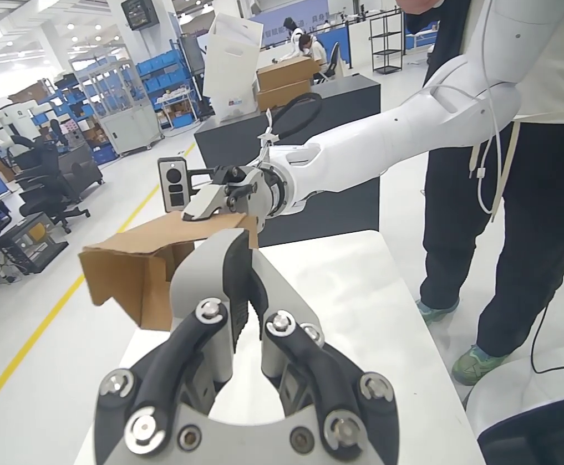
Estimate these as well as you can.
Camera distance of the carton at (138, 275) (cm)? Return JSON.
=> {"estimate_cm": 18.4}
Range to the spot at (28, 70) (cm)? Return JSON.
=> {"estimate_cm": 529.6}
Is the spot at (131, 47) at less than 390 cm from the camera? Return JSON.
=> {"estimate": false}
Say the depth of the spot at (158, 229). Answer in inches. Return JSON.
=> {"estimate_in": 7.5}
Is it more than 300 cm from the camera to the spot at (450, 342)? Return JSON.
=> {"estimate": false}
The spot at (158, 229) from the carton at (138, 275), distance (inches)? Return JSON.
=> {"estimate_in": 1.5}
